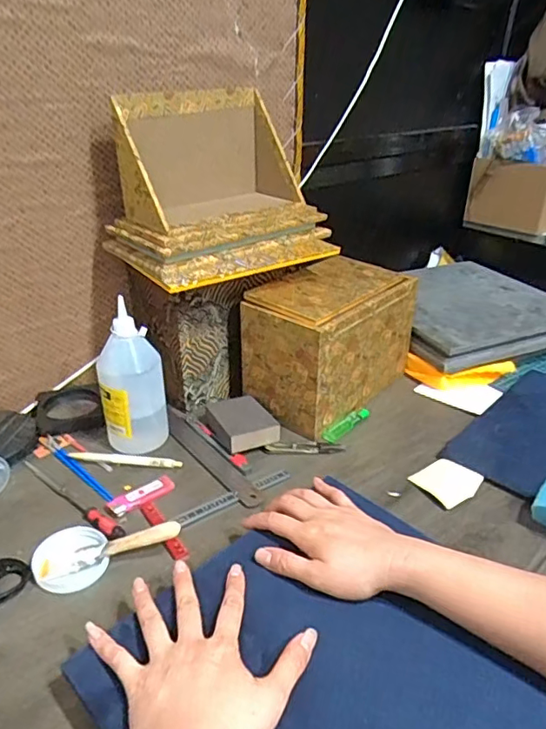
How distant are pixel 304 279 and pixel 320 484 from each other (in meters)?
0.305

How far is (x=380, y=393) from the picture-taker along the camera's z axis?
832mm

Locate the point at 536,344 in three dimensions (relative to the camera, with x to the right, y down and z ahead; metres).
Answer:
(0.412, -0.032, 0.856)

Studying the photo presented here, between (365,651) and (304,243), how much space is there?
504 millimetres

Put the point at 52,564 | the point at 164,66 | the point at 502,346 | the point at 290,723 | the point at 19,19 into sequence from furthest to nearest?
the point at 502,346 → the point at 164,66 → the point at 19,19 → the point at 52,564 → the point at 290,723

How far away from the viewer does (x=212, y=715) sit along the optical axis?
1.146ft

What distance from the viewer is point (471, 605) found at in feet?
1.381

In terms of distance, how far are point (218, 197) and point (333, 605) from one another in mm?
553

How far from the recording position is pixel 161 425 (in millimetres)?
713

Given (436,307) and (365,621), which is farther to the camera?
(436,307)

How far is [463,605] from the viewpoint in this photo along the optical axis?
16.67 inches

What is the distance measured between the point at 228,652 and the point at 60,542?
9.67 inches

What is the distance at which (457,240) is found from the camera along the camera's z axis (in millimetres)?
1372

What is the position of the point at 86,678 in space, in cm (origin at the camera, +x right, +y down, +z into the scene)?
(-13.9, 23.4, 40.7)

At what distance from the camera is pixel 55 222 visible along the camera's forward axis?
27.94 inches

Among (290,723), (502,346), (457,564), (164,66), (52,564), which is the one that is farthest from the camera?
(502,346)

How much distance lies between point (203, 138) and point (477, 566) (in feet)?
1.967

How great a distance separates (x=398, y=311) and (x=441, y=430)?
0.178 meters

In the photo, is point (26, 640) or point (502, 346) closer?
point (26, 640)

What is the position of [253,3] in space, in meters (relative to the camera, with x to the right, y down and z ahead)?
(-0.026, -0.487, 0.738)

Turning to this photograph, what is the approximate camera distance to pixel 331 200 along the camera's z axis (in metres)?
1.228

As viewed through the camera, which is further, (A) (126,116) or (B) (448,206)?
(B) (448,206)

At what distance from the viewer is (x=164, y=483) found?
2.099 ft
